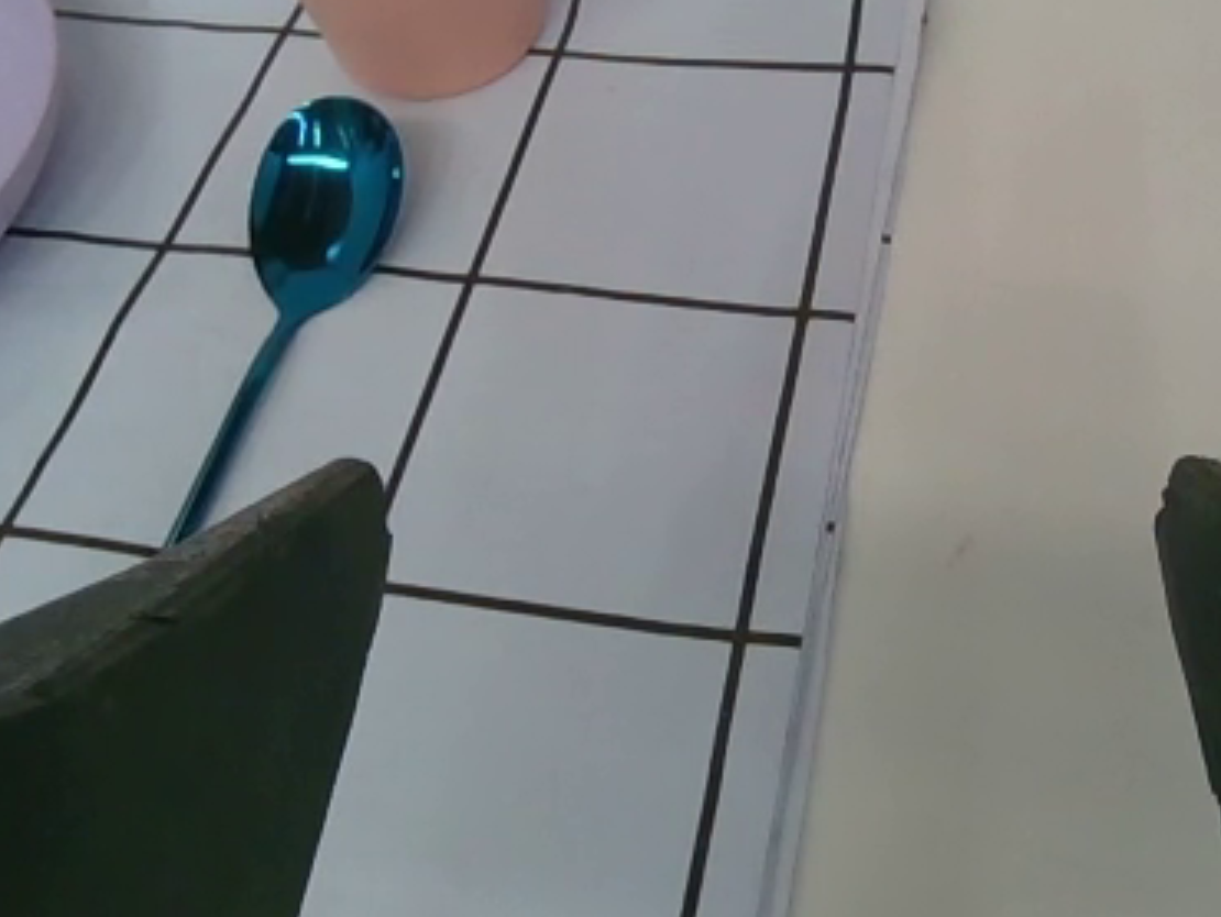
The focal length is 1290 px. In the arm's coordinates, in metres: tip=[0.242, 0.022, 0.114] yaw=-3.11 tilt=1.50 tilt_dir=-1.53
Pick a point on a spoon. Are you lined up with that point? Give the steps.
Spoon: at (325, 202)
Spot straight below the gripper: (815, 774)
Offset right in the picture: about -0.114 m
Offset up in the picture: about 0.132 m
Picture right, in the arm's axes = (cos(yaw), sin(yaw)) = (cos(-3.11), sin(-3.11)) = (-1.000, -0.032)
Picture up, in the arm's axes = (-sin(yaw), cos(yaw)) = (0.032, -1.000)
Move = offset right * picture right + offset up * picture up = -0.114 * (-1.000, -0.032) + 0.132 * (0.032, -1.000) = (0.118, -0.128) m
Goal = tip + move = (0.242, 0.022) + (0.118, -0.128) = (0.360, -0.106) m
Length of the move = sqrt(0.118^2 + (-0.128)^2) = 0.174 m
Lined up (within 0.02 m)? 0.174 >= 0.02, so no
